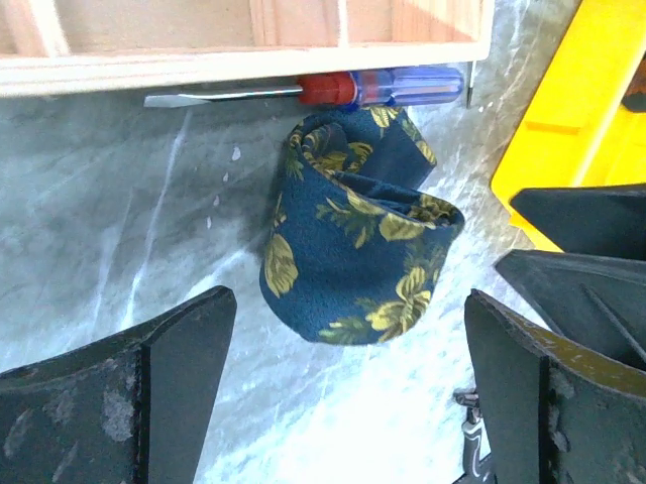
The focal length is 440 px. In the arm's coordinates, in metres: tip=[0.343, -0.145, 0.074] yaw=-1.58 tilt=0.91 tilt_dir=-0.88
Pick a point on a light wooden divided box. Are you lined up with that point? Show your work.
Light wooden divided box: pixel (22, 47)
Spot straight below the gripper: (329, 286)
Offset right in the picture ≈ -0.072 m
Offset up in the picture ≈ 0.075 m
Picture right, in the arm's axes = (cos(yaw), sin(yaw)) = (cos(-1.58), sin(-1.58)) = (-0.009, -1.000)
Picture up, in the arm's axes = (-sin(yaw), cos(yaw)) = (1.000, -0.009)
Move = offset right × picture right + offset up × picture up = -0.072 × (-0.009, -1.000) + 0.075 × (1.000, -0.009) = (0.076, 0.071) m
New position = tip + move = (0.343, -0.145) + (0.076, 0.071) = (0.419, -0.074) m
Distance to move = √(0.076² + 0.071²) = 0.104 m
Lined up (within 0.02 m)? 0.104 ≥ 0.02, so no
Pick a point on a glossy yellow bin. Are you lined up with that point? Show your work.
Glossy yellow bin: pixel (584, 143)
Spot straight below the gripper: (329, 286)
Offset right in the picture ≈ 0.201 m
Offset up in the picture ≈ 0.034 m
Picture right, in the arm's axes = (cos(yaw), sin(yaw)) = (cos(-1.58), sin(-1.58)) = (-0.009, -1.000)
Picture up, in the arm's axes = (-sin(yaw), cos(yaw)) = (1.000, -0.009)
Move = offset right × picture right + offset up × picture up = 0.201 × (-0.009, -1.000) + 0.034 × (1.000, -0.009) = (0.032, -0.201) m
New position = tip + move = (0.343, -0.145) + (0.032, -0.201) = (0.375, -0.346) m
Distance to move = √(0.032² + (-0.201)²) = 0.204 m
Lined up (within 0.02 m)? 0.204 ≥ 0.02, so no
